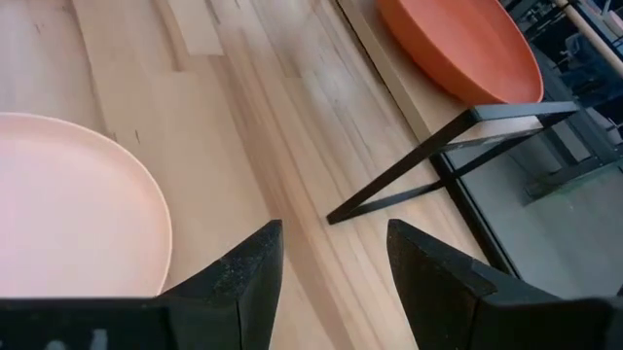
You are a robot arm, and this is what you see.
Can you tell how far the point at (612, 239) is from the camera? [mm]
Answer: 2596
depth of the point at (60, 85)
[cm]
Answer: 26.3
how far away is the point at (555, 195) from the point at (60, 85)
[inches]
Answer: 121.8
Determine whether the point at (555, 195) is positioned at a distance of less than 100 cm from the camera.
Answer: nope
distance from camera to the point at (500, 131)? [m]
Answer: 0.277
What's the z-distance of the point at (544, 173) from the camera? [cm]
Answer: 239.3
